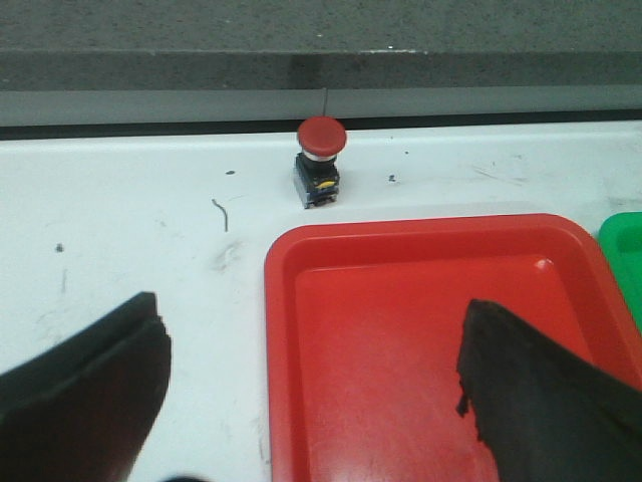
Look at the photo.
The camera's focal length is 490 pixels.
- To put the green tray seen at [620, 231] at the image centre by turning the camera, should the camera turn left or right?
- right
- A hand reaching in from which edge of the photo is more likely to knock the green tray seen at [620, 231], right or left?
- right
